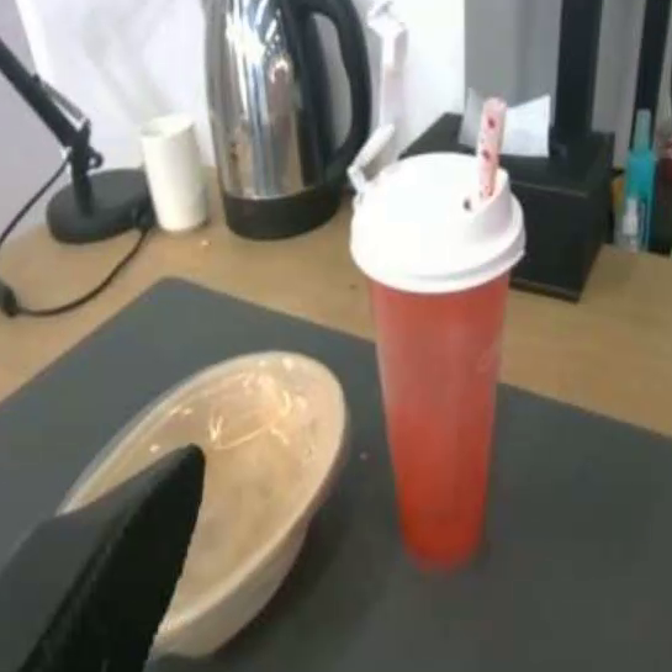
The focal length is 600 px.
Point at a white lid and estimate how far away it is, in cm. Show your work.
Pixel: (417, 241)
Edges: (352, 223), (522, 223)
Size in the image = 522 - 352 = 170 px
Physical size ~ 8.7 cm
Depth = focal length * physical size / size in the image = 600 * 8.7 / 170 = 30.7 cm
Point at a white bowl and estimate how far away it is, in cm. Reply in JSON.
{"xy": [265, 416], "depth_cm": 44.1}
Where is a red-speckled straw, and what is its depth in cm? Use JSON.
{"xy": [491, 167], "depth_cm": 27.8}
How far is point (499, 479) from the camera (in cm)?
45.4
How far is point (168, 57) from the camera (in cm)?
90.4
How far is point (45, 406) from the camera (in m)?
0.54
